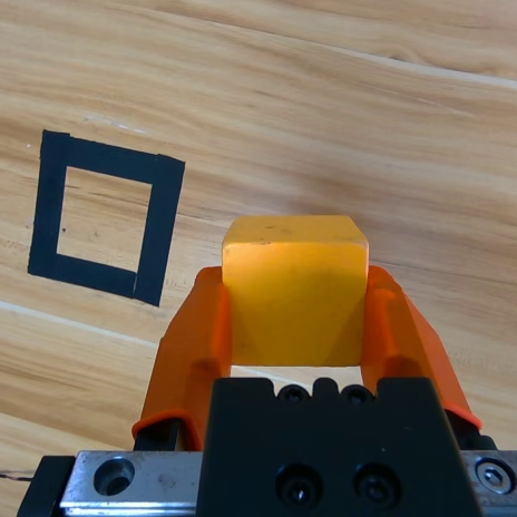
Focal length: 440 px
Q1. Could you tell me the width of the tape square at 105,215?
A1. ~10 centimetres

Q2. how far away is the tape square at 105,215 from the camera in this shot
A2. ~30 centimetres

